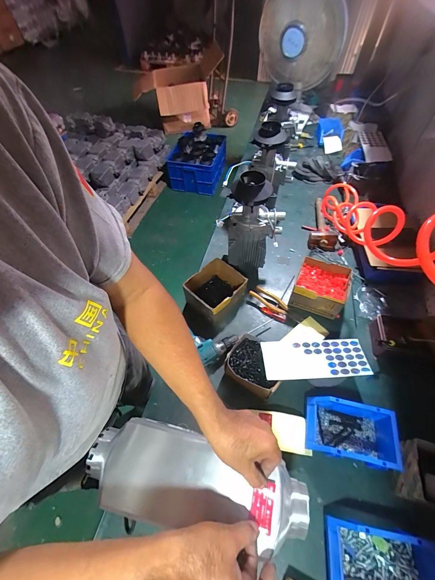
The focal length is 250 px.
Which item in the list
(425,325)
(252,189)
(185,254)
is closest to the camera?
(252,189)

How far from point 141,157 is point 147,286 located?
2329 mm

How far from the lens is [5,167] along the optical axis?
16.5cm

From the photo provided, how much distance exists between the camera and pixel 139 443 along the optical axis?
0.442 metres

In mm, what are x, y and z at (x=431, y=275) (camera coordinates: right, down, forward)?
(220, -14, 260)

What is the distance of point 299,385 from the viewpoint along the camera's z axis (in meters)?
0.676

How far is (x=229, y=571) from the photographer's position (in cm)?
30.3

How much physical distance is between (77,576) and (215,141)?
2769mm

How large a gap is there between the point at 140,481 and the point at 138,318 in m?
0.271

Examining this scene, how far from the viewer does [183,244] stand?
208.8cm

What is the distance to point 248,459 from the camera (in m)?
0.372

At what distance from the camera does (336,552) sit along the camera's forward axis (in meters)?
0.474

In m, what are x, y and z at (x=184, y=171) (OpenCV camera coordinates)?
(-0.290, -1.045, 2.221)

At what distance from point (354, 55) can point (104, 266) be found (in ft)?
7.632

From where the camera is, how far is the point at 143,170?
2187 mm

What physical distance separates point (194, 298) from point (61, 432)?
1.567ft

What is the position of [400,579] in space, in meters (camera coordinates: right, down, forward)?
(0.344, 0.545, 0.474)

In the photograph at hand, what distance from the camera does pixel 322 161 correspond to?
3.998ft

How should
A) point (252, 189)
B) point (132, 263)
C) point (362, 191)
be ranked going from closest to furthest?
point (132, 263), point (252, 189), point (362, 191)

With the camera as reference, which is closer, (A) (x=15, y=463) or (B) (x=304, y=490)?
(A) (x=15, y=463)

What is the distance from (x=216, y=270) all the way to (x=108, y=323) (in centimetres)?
55.5

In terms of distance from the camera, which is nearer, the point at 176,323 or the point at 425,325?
the point at 176,323

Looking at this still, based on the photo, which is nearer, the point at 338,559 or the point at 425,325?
the point at 338,559
